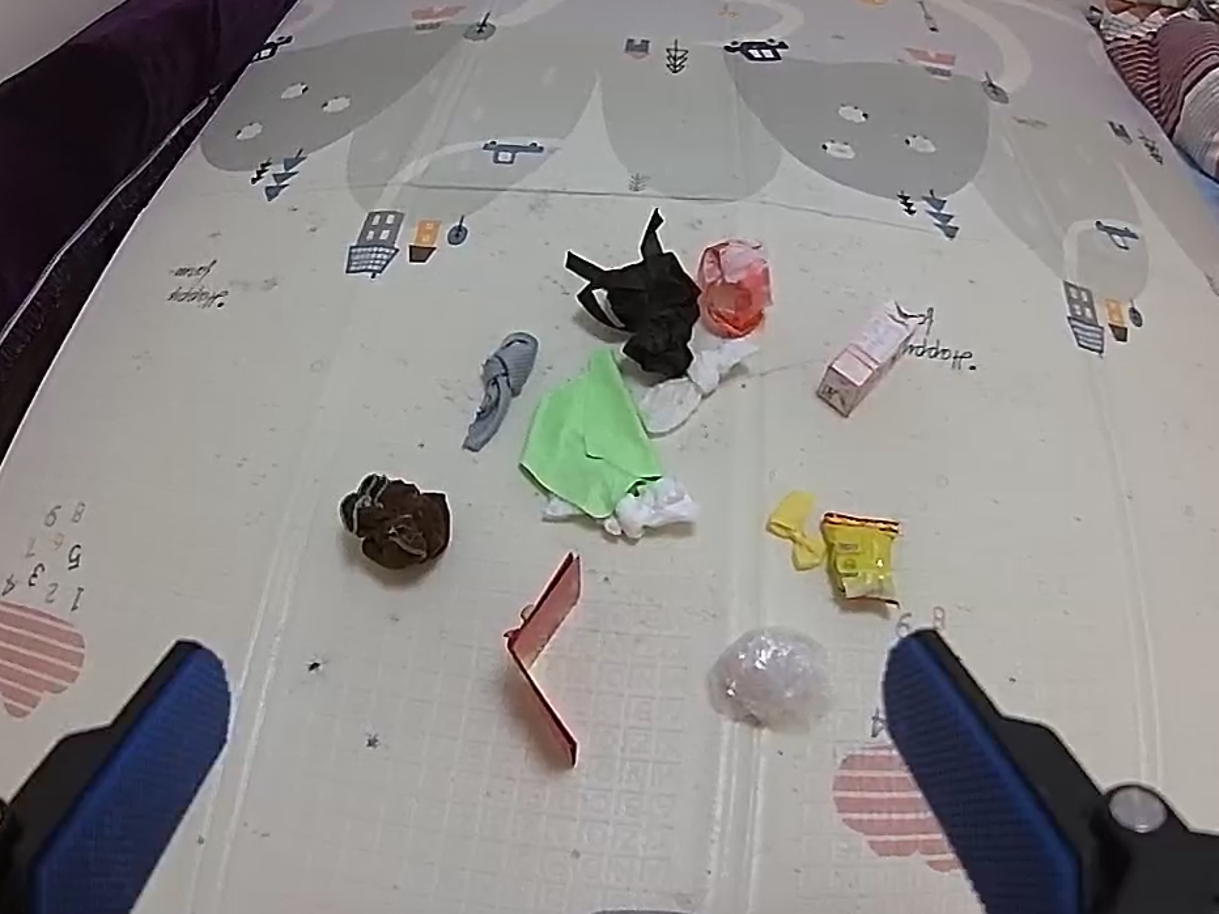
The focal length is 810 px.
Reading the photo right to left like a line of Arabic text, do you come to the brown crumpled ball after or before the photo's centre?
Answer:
After
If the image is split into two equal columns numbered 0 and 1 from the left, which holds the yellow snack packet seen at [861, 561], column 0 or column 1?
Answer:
Column 1
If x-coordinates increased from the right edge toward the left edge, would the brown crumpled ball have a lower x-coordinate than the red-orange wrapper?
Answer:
No
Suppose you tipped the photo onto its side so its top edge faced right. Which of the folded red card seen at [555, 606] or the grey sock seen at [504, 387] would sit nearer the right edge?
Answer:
The grey sock
